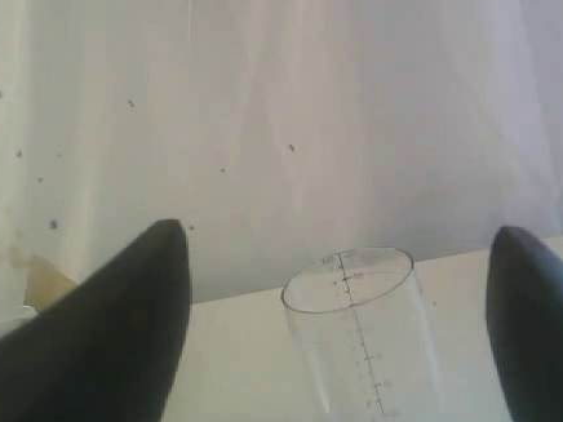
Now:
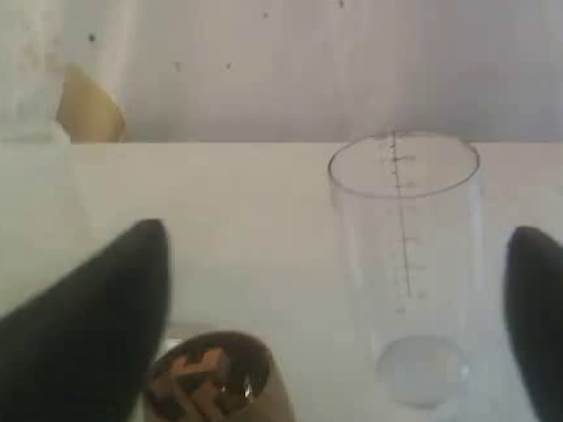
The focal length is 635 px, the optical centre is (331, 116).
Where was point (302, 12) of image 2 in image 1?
[253, 164]
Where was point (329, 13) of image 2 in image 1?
[278, 161]
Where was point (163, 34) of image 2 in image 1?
[123, 207]
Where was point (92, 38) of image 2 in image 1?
[54, 224]
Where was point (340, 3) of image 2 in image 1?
[290, 147]
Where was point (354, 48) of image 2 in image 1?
[306, 189]
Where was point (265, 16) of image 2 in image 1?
[218, 173]
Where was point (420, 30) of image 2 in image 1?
[363, 162]
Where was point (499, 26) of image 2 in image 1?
[433, 147]
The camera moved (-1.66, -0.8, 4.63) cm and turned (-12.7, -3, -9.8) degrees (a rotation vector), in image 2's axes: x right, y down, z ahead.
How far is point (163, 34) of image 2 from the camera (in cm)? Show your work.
In image 1: (123, 207)
Lens distortion: small
Corrected for the turn = (123, 207) rotated by (12.7, 3, 9.8) degrees = (159, 33)
Disparity in x = 159 − 163 = -4 px, too small to triangulate
Depth by eye ≈ 76.0 cm
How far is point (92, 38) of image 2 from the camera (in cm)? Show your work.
In image 1: (54, 224)
Lens distortion: small
Corrected for the turn = (54, 224) rotated by (12.7, 3, 9.8) degrees = (92, 38)
Disparity in x = 92 − 92 = 0 px, too small to triangulate
Depth by eye ≈ 76.7 cm
